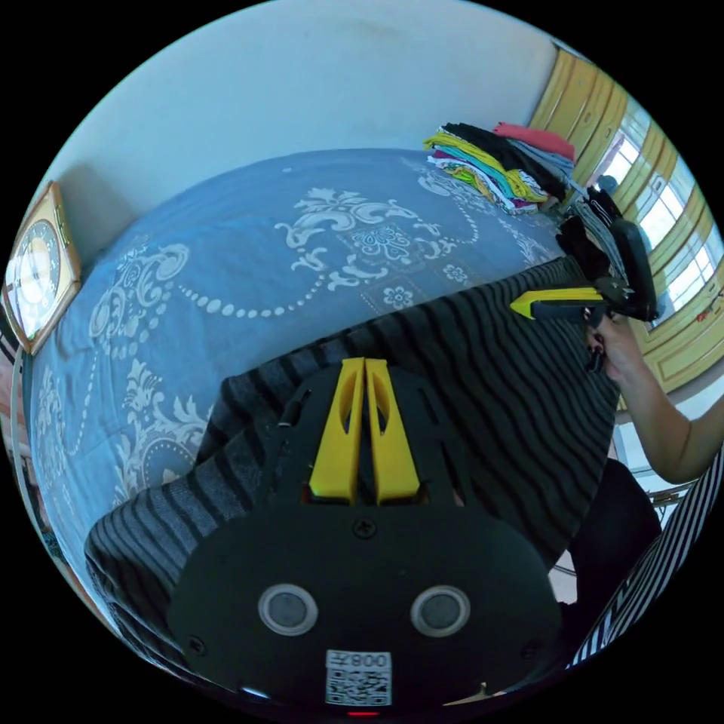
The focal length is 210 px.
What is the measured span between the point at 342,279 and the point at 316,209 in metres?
0.209

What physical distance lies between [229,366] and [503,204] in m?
0.869

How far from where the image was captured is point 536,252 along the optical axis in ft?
1.441

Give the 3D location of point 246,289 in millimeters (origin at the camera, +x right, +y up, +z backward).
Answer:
(-173, 116, -265)

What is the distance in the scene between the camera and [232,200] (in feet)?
1.123

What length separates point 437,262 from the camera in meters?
0.338

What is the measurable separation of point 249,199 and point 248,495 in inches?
22.09

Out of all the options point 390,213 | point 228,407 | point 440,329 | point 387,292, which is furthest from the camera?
point 390,213

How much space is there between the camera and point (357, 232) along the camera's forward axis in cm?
33.6

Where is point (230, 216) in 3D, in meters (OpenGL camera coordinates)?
(-0.285, 0.320, -0.320)

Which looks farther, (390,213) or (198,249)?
(390,213)

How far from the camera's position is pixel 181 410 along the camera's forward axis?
0.197m

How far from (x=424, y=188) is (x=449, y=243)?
0.274 metres

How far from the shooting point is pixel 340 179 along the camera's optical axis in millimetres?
410

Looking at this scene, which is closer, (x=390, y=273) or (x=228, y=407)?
(x=228, y=407)

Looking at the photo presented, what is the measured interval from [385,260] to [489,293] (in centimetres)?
17.0

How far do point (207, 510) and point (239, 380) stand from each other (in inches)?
4.77

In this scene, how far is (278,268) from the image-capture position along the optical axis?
285mm

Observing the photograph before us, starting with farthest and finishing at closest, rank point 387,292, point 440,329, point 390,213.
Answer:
point 390,213 > point 387,292 > point 440,329

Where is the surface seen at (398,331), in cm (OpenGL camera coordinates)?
(3.3, 3.9, -21.3)

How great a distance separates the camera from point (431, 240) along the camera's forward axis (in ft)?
1.185

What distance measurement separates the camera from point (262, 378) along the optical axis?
0.593 ft

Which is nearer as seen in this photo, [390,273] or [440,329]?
[440,329]
